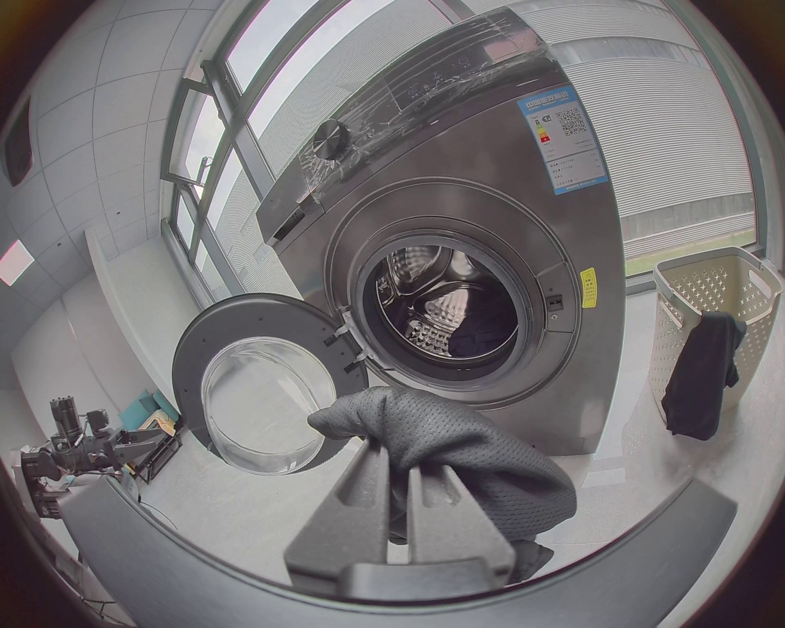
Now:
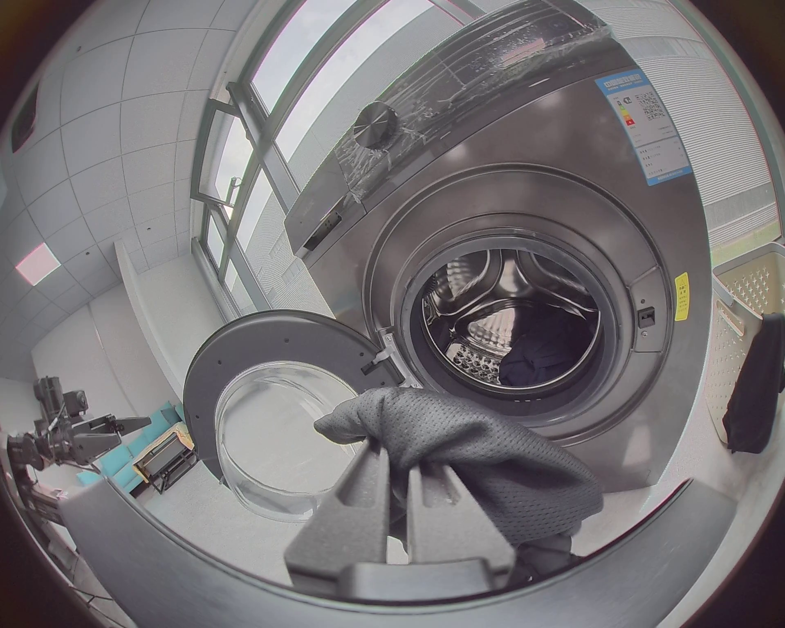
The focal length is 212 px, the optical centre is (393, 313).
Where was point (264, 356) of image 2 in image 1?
[242, 333]
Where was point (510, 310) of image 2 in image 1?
[463, 291]
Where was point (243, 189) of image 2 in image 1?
[214, 169]
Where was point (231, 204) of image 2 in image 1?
[201, 183]
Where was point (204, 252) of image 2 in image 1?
[173, 233]
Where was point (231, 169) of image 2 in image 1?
[201, 145]
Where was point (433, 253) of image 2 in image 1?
[377, 247]
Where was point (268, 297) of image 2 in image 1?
[239, 276]
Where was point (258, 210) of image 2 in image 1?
[228, 189]
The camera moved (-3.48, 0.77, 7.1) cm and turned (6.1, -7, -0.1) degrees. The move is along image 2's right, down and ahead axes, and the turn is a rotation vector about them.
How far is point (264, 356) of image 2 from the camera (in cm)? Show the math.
In image 1: (242, 333)
Lens distortion: too large to triangulate
Depth ≈ 31.6 cm
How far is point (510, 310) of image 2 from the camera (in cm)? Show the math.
In image 1: (463, 291)
Lens distortion: too large to triangulate
Depth ≈ 52.2 cm
